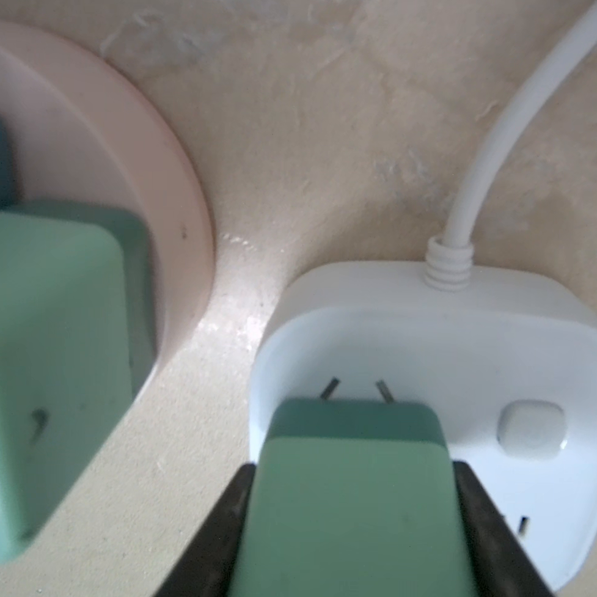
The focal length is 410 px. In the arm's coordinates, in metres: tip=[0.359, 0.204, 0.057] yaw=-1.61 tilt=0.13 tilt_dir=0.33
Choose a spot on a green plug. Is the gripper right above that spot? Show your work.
Green plug: pixel (353, 531)
Spot straight below the gripper: (353, 374)
Offset right in the image ≈ 0.002 m
Offset up in the image ≈ 0.014 m (measured parallel to the ground, though from here the point appears below the landing spot)
Image right, in the arm's axes = (cos(yaw), sin(yaw)) = (cos(-1.61), sin(-1.61)) = (-0.039, -0.999)
Image up, in the arm's axes = (-sin(yaw), cos(yaw)) = (0.999, -0.039)
Move = offset right * image right + offset up * image up = 0.002 * (-0.039, -0.999) + 0.014 * (0.999, -0.039) = (0.014, -0.003) m
Target = tip + move = (0.359, 0.204) + (0.014, -0.003) = (0.373, 0.201) m
Length of the move = sqrt(0.014^2 + (-0.003)^2) = 0.014 m
Lined up (within 0.02 m)? 0.014 < 0.02, so yes
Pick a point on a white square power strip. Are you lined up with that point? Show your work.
White square power strip: pixel (533, 354)
Spot straight below the gripper: (353, 374)
Offset right in the image ≈ 0.043 m
Offset up in the image ≈ 0.027 m
Image right, in the arm's axes = (cos(yaw), sin(yaw)) = (cos(-1.61), sin(-1.61)) = (-0.039, -0.999)
Image up, in the arm's axes = (-sin(yaw), cos(yaw)) = (0.999, -0.039)
Move = offset right * image right + offset up * image up = 0.043 * (-0.039, -0.999) + 0.027 * (0.999, -0.039) = (0.025, -0.044) m
Target = tip + move = (0.359, 0.204) + (0.025, -0.044) = (0.384, 0.160) m
Length of the move = sqrt(0.025^2 + (-0.044)^2) = 0.051 m
Lined up (within 0.02 m)? 0.051 >= 0.02, so no
